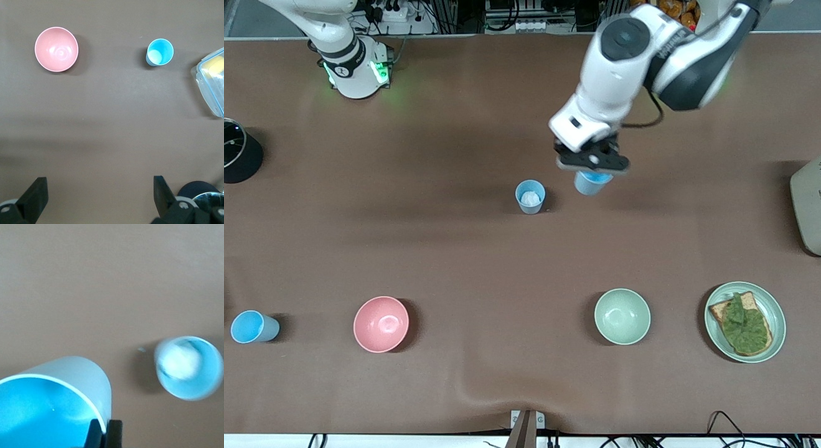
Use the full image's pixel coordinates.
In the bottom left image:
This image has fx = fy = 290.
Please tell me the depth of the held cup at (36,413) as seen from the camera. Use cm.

The held cup at (36,413) sits 20.2 cm from the camera.

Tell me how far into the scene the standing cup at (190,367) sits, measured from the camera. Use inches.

The standing cup at (190,367) sits 15.8 in from the camera.

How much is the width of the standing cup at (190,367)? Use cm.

From the image, the width of the standing cup at (190,367) is estimated at 8.8 cm.

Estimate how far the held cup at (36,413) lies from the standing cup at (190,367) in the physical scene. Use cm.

Taking depth into account, the standing cup at (190,367) and the held cup at (36,413) are 25.1 cm apart.

